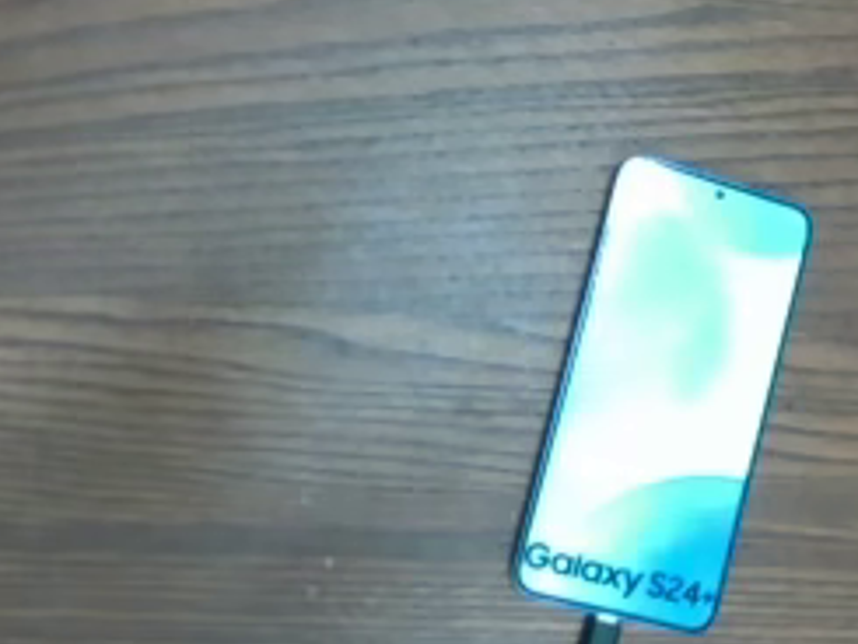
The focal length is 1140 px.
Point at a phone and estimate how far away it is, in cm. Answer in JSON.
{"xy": [702, 250], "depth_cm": 40.5}
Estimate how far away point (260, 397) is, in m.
0.382
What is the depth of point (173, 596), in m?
0.374
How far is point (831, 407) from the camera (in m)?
0.423
